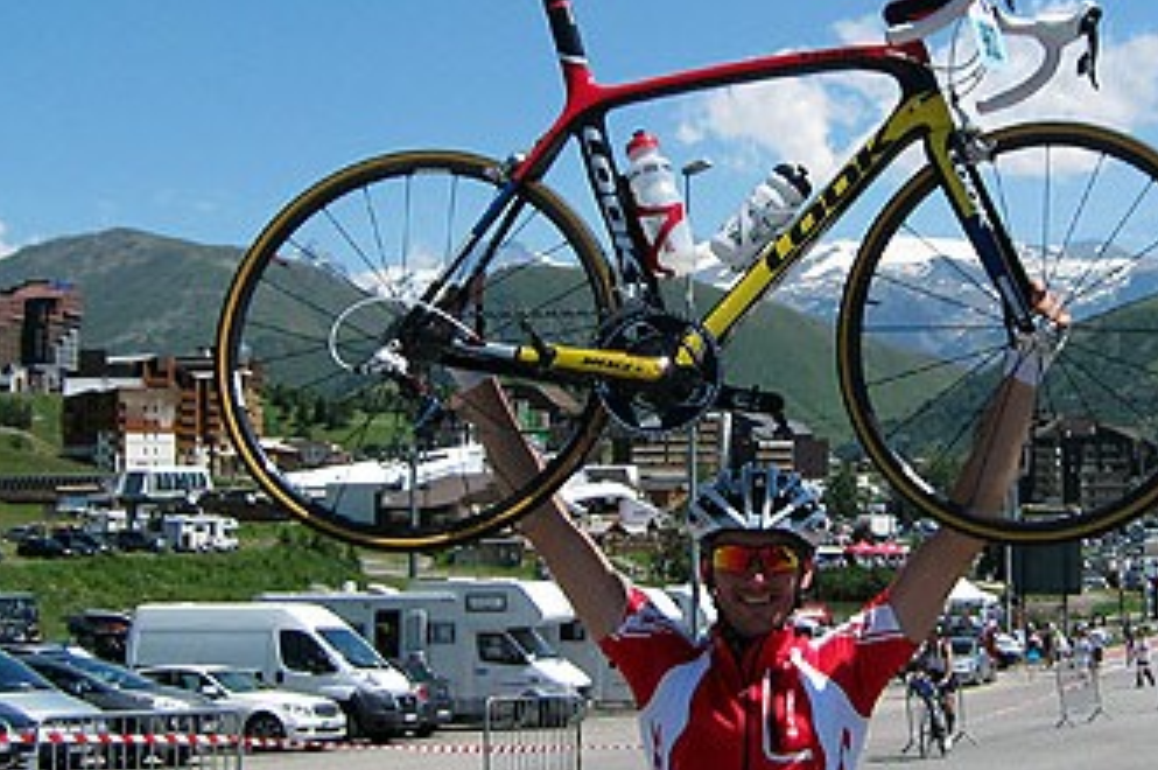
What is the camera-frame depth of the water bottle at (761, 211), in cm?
540.2
